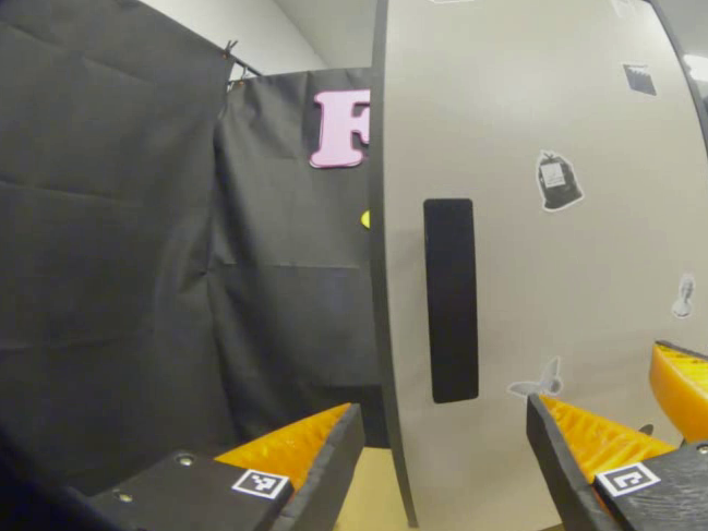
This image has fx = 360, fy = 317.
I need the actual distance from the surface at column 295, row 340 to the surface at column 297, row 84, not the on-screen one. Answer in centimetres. About 99.2 centimeters.
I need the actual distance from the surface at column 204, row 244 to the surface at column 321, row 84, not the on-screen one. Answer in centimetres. About 74.3 centimeters.
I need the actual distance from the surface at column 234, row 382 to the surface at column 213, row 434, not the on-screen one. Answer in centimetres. About 23.4 centimeters.
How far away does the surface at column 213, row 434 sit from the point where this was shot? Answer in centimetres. The camera is 92.7 centimeters from the surface at column 213, row 434.
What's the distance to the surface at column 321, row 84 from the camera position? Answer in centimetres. Maybe 110.2 centimeters.
